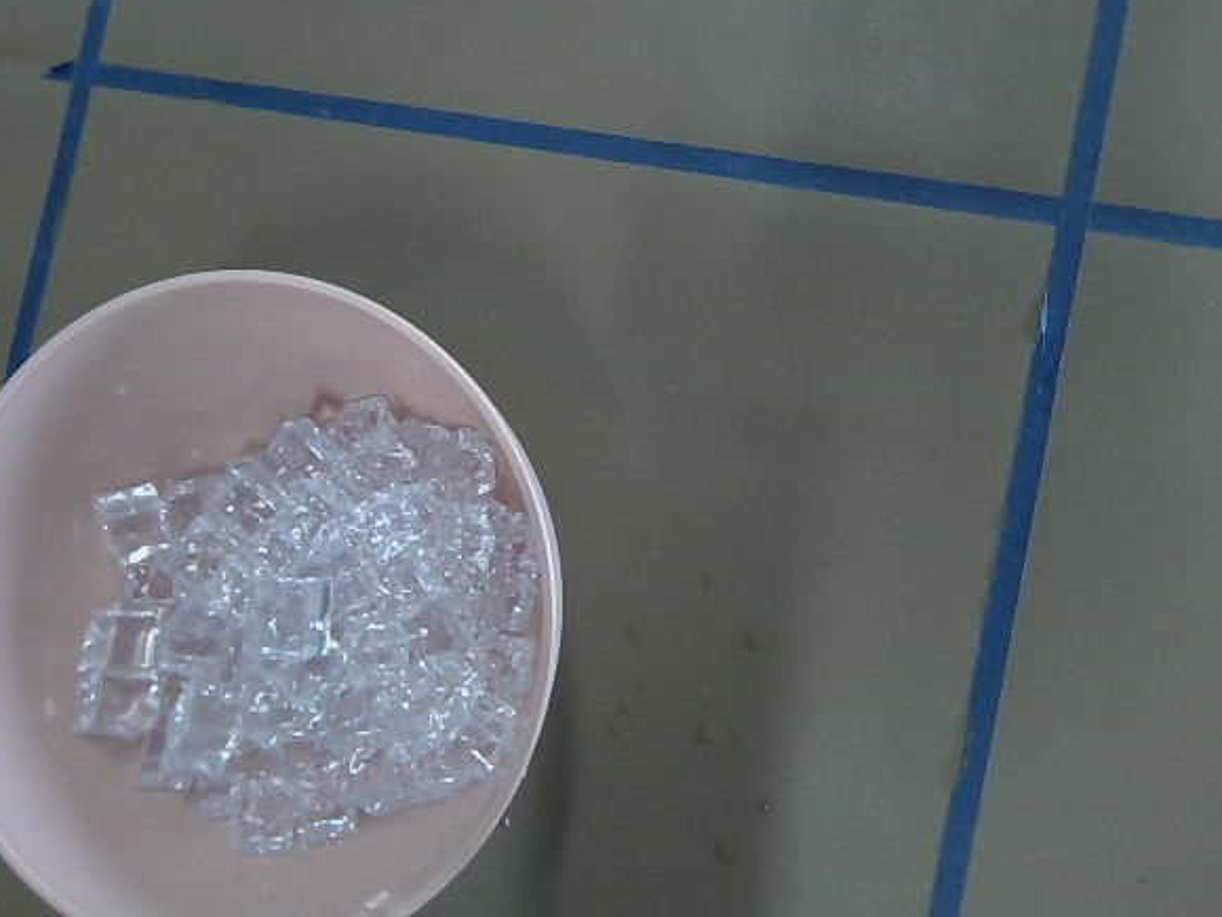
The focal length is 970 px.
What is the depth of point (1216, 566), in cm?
33.0
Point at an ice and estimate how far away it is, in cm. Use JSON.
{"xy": [312, 654], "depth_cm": 31.9}
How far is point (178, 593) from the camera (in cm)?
34.6
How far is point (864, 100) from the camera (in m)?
0.360
